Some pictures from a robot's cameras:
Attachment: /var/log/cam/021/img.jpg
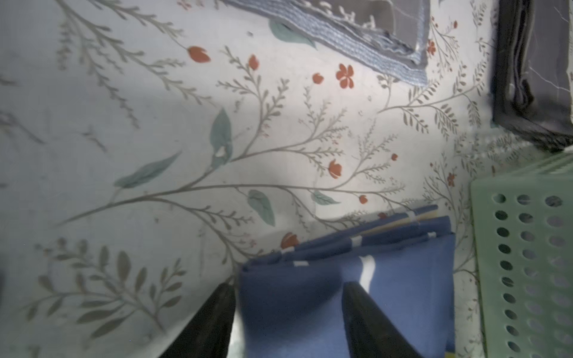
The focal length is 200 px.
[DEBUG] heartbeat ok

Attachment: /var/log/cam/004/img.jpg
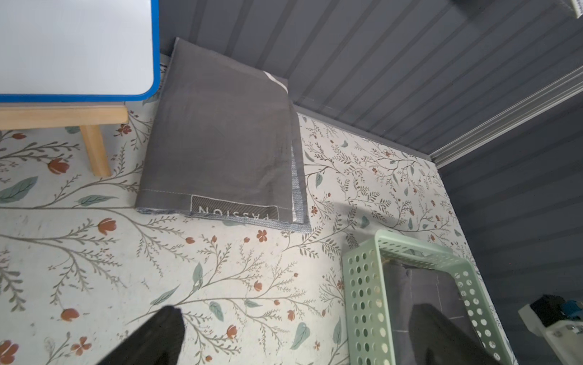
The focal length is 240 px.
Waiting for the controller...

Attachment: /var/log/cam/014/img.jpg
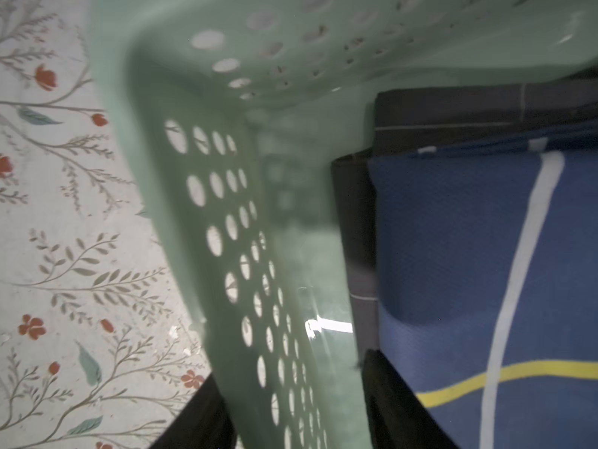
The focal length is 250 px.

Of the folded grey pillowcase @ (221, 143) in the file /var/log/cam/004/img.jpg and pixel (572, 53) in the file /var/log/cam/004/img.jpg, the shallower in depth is the folded grey pillowcase @ (221, 143) in the file /var/log/cam/004/img.jpg.
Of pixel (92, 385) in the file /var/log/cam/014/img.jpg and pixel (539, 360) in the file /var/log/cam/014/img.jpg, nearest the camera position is pixel (539, 360) in the file /var/log/cam/014/img.jpg.
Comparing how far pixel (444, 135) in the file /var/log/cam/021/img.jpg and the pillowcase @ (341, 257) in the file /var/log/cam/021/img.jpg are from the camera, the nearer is the pillowcase @ (341, 257) in the file /var/log/cam/021/img.jpg.
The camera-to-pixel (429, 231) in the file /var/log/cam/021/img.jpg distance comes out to 166 millimeters.
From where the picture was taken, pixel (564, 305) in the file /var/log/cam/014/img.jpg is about 100 millimeters away.
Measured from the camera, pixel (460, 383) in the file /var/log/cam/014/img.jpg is 117 millimeters away.
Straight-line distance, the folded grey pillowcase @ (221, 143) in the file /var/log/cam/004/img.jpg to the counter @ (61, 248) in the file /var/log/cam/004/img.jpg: 190 millimeters.
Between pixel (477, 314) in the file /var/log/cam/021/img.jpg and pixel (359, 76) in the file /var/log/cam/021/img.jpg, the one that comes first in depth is pixel (359, 76) in the file /var/log/cam/021/img.jpg.
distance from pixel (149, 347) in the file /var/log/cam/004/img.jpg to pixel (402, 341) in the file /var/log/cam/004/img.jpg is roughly 392 millimeters
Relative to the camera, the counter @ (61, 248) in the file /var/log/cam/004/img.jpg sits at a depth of 220 millimeters.
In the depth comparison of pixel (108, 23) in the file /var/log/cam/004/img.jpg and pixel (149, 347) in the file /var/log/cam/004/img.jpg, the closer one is pixel (149, 347) in the file /var/log/cam/004/img.jpg.
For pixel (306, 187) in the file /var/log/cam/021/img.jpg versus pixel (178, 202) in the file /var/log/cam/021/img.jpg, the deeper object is pixel (306, 187) in the file /var/log/cam/021/img.jpg.
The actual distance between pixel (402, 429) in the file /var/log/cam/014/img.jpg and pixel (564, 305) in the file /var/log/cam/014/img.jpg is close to 92 millimeters.
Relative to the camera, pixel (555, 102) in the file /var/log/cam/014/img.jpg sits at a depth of 101 millimeters.
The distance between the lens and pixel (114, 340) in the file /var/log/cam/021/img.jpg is 83 millimeters.
